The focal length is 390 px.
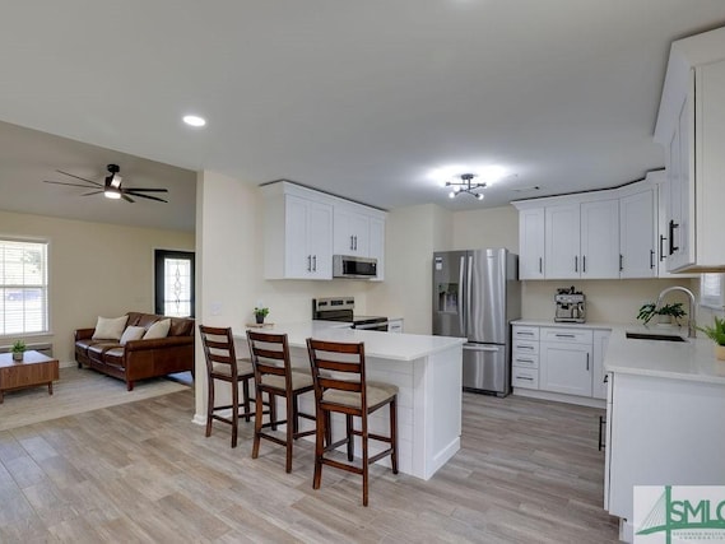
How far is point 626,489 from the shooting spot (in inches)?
79.5

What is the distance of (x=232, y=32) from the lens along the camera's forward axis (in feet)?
5.67

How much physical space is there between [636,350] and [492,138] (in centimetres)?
177

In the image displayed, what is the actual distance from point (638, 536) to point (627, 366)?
0.80 metres

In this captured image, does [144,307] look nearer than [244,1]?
No

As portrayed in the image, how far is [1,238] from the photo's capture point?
5.81 metres

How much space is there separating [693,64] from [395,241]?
4.12 metres

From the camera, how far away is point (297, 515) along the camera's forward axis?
2275mm

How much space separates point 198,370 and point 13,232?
4.47 m

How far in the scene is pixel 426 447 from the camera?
269cm

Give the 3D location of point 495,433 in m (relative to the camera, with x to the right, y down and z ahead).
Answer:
(1.21, 1.47, 3.52)

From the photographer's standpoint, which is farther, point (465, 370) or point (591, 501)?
point (465, 370)

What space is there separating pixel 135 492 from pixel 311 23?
2.92 m

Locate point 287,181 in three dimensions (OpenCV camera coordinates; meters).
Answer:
(-0.81, -0.97, 4.17)

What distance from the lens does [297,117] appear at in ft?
8.63

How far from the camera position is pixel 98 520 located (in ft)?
7.32

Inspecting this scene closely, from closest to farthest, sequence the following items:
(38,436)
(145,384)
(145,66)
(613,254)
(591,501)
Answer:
(145,66), (591,501), (38,436), (613,254), (145,384)

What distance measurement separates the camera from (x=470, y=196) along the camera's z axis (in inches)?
192

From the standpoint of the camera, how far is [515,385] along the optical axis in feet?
15.6

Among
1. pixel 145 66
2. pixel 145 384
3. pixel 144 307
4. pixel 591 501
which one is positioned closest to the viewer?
pixel 145 66

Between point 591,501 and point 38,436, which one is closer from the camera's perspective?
point 591,501

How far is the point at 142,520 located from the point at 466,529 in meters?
1.84

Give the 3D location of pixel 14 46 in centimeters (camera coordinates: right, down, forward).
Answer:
(-163, -106, 182)
